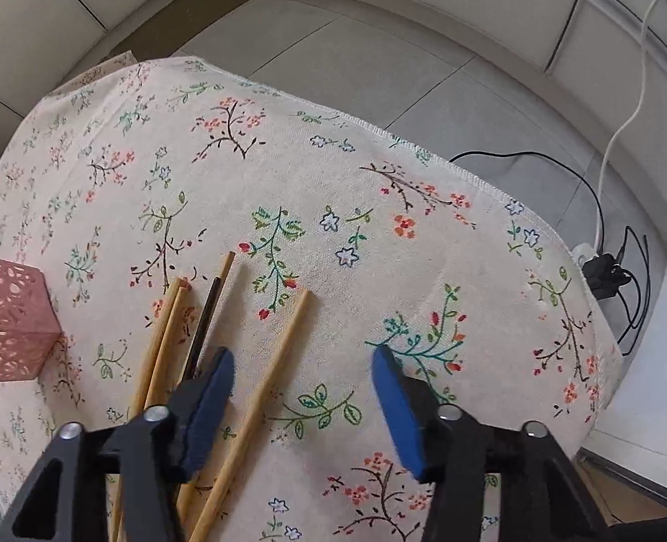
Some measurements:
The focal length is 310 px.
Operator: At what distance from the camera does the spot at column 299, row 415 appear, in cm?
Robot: 12.6
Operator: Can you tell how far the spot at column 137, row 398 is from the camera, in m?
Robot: 0.131
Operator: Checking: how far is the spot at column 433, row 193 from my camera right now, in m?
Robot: 0.149
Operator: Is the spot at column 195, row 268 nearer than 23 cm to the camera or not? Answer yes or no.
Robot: yes
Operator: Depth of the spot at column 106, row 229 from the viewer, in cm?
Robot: 16.2
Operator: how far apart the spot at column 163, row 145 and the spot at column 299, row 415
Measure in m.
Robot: 0.180
